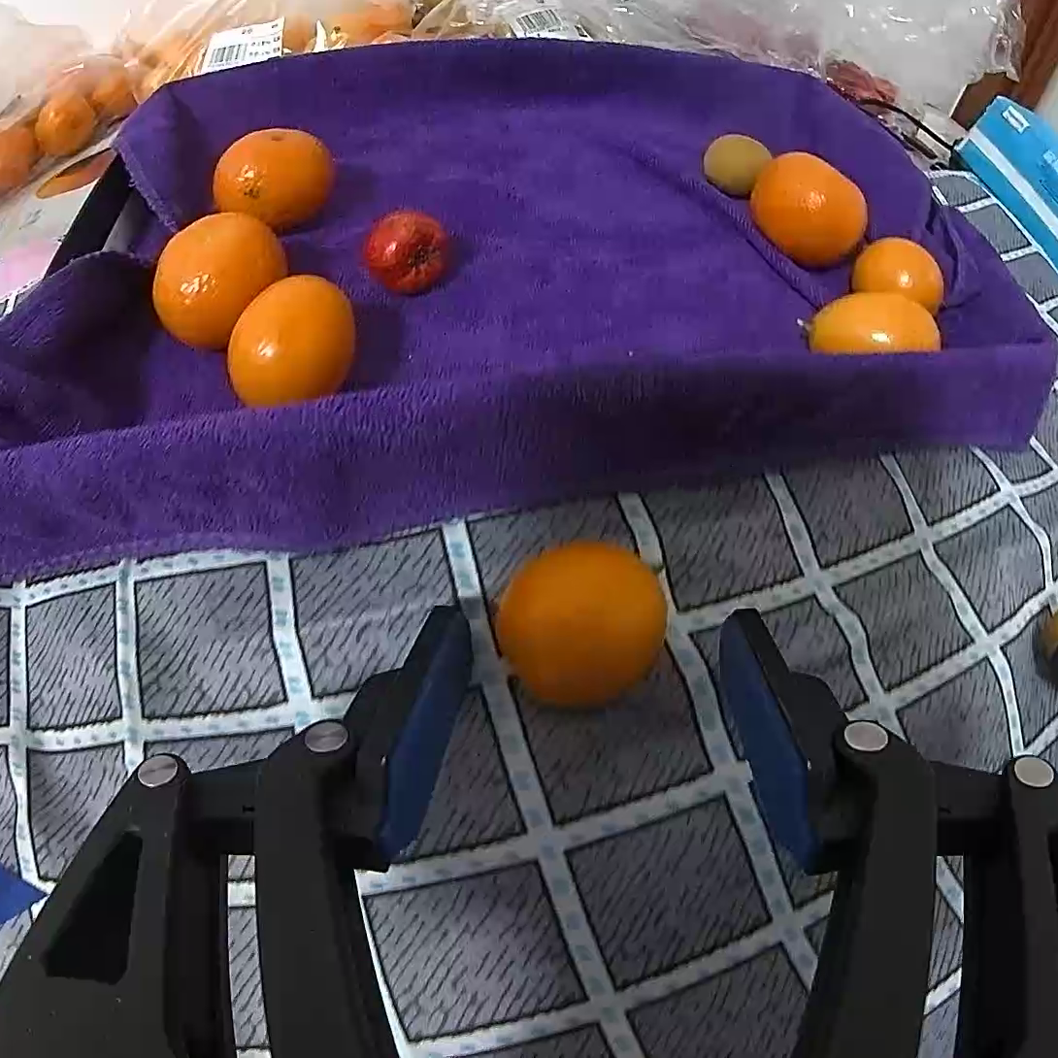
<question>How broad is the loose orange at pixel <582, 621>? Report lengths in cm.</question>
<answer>3.3 centimetres</answer>
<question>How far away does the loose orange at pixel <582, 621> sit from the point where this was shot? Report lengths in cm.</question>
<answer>10.5 centimetres</answer>
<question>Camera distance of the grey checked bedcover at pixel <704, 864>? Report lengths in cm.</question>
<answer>10.3 centimetres</answer>
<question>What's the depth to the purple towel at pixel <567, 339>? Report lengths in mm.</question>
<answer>166 millimetres</answer>
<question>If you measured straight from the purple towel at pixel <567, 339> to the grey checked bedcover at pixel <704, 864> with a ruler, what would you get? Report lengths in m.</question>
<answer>0.137 metres</answer>
